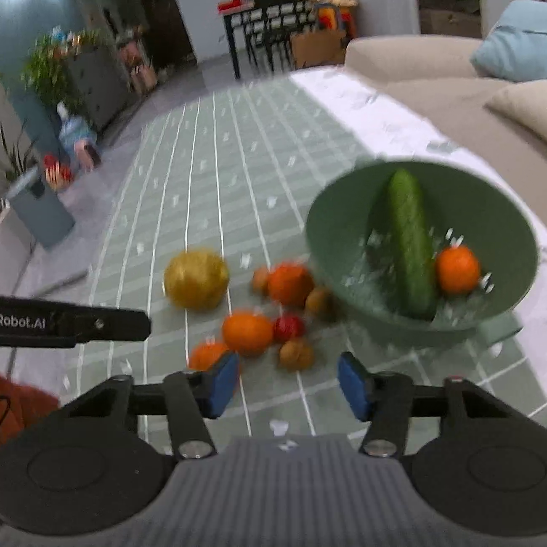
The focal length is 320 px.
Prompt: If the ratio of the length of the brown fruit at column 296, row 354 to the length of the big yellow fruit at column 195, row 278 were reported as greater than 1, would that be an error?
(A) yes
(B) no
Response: A

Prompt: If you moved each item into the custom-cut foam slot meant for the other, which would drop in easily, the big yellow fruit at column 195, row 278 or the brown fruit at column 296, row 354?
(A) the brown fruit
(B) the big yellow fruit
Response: A

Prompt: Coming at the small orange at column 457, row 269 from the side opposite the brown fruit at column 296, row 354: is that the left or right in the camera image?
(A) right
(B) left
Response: A

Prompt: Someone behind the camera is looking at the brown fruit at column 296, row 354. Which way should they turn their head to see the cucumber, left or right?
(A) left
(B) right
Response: B

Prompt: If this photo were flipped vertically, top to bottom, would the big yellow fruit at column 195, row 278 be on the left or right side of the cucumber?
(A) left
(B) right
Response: A

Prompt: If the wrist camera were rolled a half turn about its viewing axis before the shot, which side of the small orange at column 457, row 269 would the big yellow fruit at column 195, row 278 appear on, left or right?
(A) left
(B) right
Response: B

